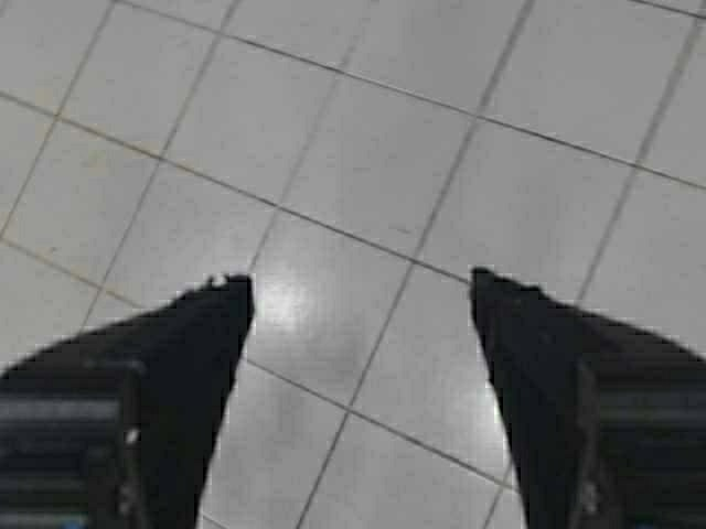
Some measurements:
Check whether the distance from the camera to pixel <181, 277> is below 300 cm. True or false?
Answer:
true
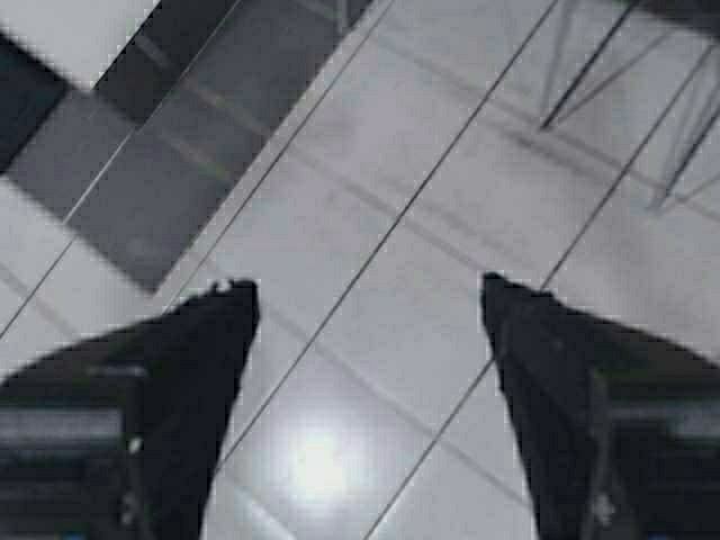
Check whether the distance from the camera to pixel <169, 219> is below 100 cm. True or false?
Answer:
false
